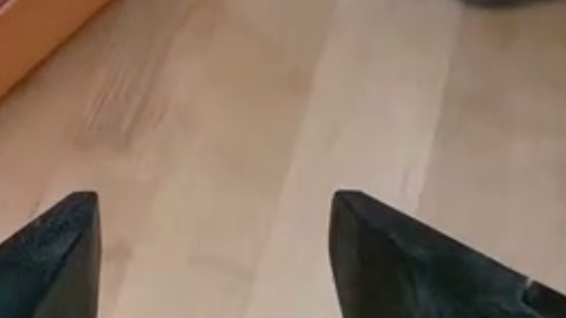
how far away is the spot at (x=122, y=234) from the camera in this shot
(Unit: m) 0.263 metres
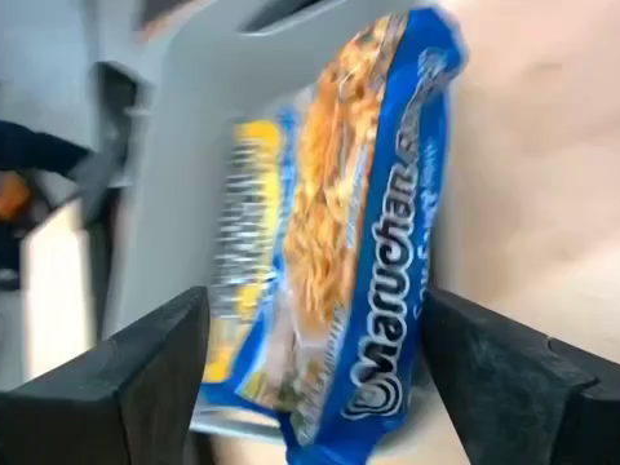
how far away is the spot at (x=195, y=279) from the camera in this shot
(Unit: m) 0.207 metres
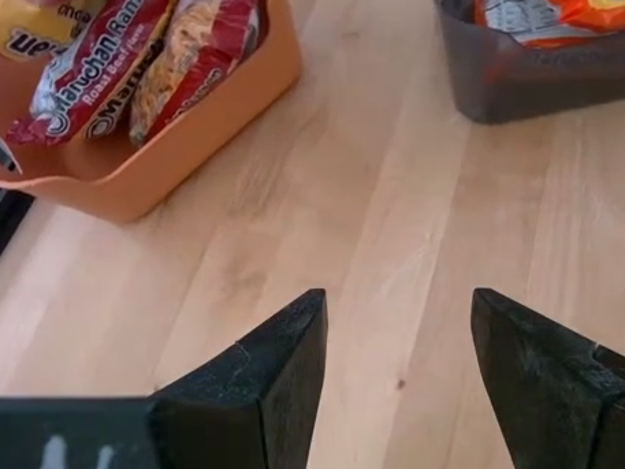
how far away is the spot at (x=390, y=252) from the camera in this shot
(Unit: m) 0.244 metres
